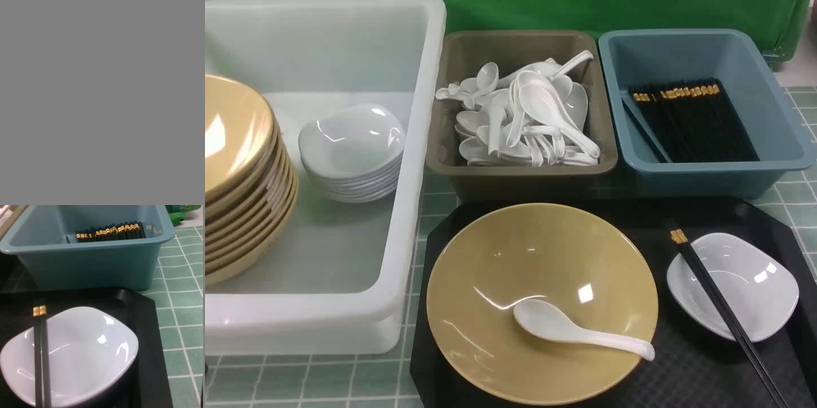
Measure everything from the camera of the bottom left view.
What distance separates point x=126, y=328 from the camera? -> 313mm.
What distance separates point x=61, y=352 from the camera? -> 323mm.
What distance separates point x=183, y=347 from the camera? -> 317mm.
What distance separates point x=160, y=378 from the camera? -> 254mm.
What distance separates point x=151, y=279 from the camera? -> 416mm.
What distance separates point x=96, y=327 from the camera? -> 334mm.
